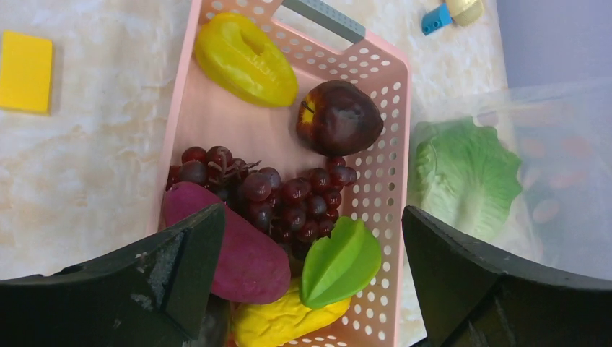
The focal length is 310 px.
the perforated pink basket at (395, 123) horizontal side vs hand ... right
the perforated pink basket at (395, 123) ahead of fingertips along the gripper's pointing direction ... 15.6 centimetres
